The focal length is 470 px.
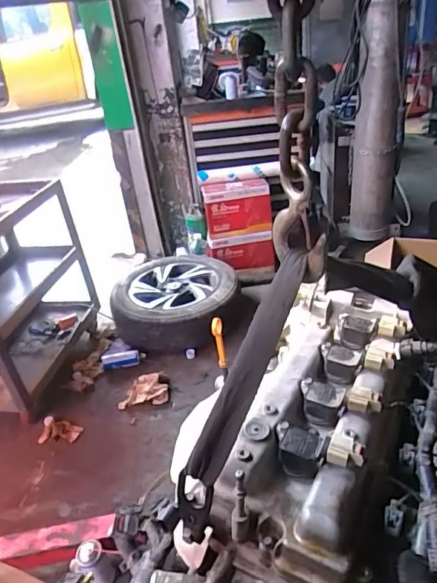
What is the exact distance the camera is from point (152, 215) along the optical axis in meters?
2.909

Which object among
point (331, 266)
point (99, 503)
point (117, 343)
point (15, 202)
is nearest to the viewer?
point (331, 266)

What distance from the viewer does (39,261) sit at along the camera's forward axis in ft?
7.389

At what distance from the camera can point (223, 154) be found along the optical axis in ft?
8.376

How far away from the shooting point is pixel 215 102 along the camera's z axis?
2504 mm

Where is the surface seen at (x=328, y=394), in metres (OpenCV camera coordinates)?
(0.128, 0.120, 0.544)

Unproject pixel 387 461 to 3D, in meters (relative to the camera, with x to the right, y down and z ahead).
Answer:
(0.186, 0.187, 0.513)

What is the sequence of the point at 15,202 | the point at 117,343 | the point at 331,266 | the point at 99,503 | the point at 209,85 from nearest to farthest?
the point at 331,266 < the point at 99,503 < the point at 15,202 < the point at 117,343 < the point at 209,85

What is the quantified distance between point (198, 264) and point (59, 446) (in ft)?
3.696

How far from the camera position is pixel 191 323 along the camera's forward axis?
6.926 feet

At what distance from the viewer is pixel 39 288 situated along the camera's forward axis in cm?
223.5

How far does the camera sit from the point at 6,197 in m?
2.062

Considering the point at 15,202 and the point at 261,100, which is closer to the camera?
the point at 15,202

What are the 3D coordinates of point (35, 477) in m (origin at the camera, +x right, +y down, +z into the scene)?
(-0.650, 0.661, 1.681)

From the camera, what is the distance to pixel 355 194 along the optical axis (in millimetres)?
2730

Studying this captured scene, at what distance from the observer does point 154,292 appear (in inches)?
92.80

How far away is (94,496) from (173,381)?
1.890ft

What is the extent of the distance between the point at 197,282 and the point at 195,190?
0.633m

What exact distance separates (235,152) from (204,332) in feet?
3.440

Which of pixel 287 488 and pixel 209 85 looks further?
pixel 209 85

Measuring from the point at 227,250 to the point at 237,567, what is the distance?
224.6 centimetres

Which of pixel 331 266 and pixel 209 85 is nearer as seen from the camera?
pixel 331 266

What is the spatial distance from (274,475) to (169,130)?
2424mm
